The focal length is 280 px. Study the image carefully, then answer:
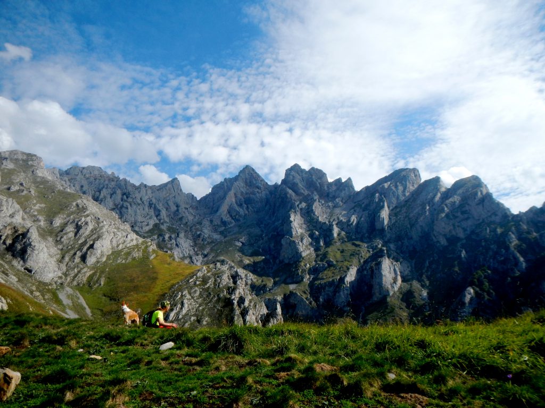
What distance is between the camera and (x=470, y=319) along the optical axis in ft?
52.0

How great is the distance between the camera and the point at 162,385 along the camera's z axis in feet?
34.8

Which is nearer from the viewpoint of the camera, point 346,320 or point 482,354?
point 482,354

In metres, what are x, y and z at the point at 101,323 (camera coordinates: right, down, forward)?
(-14.18, 9.93, 23.67)

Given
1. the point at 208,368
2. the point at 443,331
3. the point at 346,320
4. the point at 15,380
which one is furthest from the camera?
the point at 346,320

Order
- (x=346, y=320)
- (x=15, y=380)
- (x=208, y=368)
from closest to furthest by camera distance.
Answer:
(x=15, y=380) < (x=208, y=368) < (x=346, y=320)

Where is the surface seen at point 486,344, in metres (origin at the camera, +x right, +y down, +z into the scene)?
(8.73, 5.75, 11.63)

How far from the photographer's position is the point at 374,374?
10422 mm

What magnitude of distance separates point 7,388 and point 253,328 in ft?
35.9

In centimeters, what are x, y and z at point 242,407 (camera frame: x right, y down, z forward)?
(-93, 632, 884)

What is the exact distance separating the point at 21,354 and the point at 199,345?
862 cm

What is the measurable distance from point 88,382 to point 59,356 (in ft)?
16.1

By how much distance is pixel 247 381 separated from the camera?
1038cm

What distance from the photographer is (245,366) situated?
12531mm

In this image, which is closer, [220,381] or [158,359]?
[220,381]

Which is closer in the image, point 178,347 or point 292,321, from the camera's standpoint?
point 178,347

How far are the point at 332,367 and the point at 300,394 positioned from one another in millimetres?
2828

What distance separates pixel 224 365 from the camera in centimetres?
1280

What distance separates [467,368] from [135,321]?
88.1ft

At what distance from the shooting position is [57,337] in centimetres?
1675

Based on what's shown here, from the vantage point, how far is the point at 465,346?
38.7 ft

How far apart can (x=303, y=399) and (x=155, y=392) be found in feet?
16.9

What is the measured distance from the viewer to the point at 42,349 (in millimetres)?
14984
